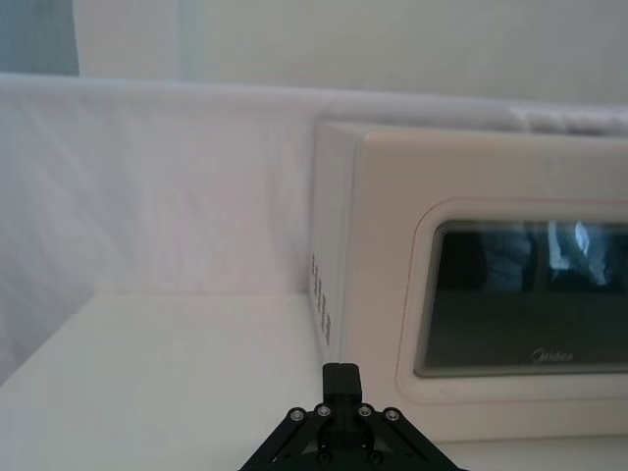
What's the distance to the point at x=439, y=429 from the camera position? Roughly is fine. Say it as you would aloud.
thirty-one centimetres
How far back from the lens is the point at x=181, y=65? Roughly is fine. Say it as you would aloud.
fifty-five centimetres
Who's farther from the camera here, the point at x=490, y=114 or the point at x=55, y=334?
the point at x=490, y=114
